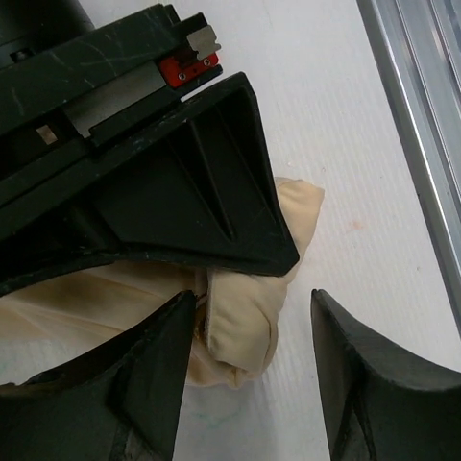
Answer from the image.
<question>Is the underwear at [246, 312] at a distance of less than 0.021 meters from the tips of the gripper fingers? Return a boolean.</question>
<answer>true</answer>
